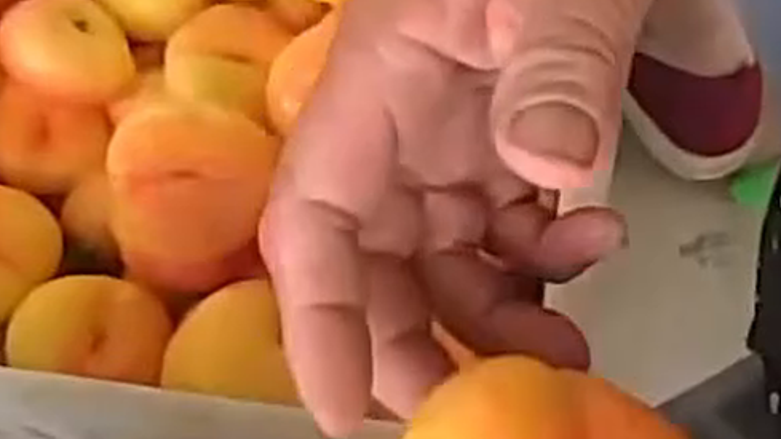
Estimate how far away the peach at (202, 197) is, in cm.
53.2
